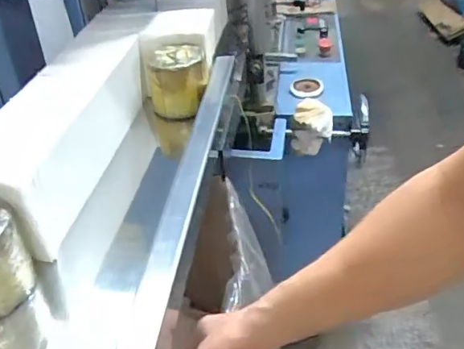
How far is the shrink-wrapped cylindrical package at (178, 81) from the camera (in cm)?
78.8
